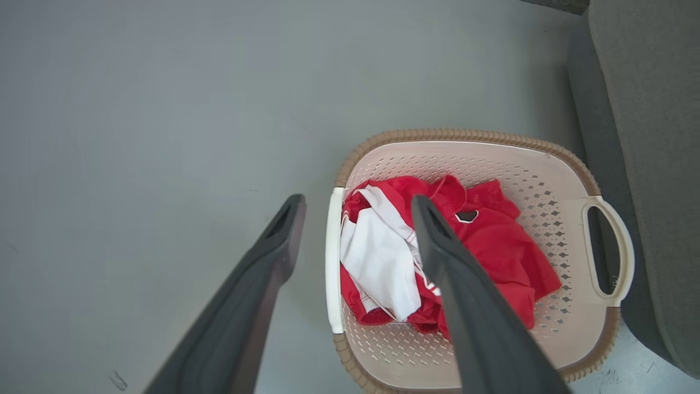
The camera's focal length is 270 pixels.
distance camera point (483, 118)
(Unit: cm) It's roughly 43.2cm from the lens.
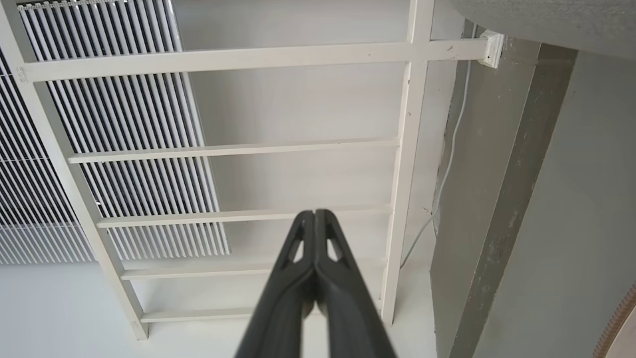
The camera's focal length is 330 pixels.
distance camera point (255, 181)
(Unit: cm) It's roughly 109.7cm from the lens.
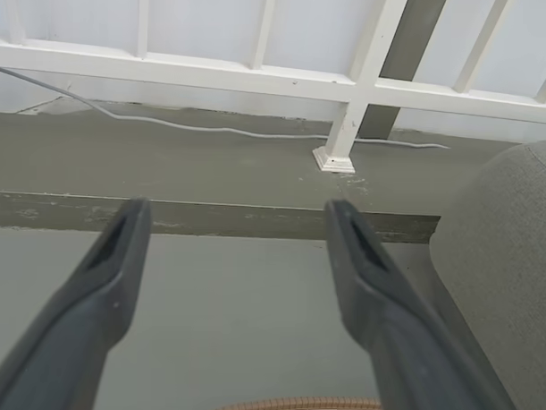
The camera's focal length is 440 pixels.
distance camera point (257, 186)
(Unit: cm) It's roughly 78.7cm from the lens.
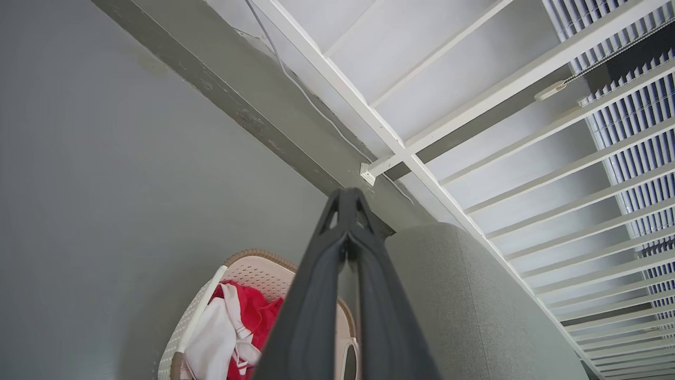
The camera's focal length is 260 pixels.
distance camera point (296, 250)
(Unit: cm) It's roughly 64.4cm from the lens.
